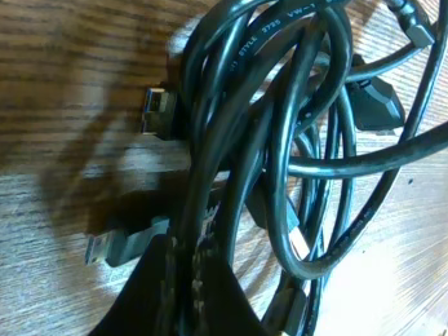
Operator: If someone viewed this photo upside down, would the small plug at (x=413, y=21) look higher than the black plug at (x=373, y=98) to them?
Robot: No
Operator: Would shifting the gripper slightly leftward, as seen by the camera, bring it nearer to the small plug at (x=413, y=21)?
Robot: No
Operator: Suppose the image is mirrored top-to-bottom; is the small plug at (x=413, y=21) then positioned lower in it than the black plug at (x=373, y=98)?
Robot: Yes
Operator: Relative to the black plug at (x=373, y=98), is a leftward gripper move in the camera view a move toward or away from it?
Robot: Away from
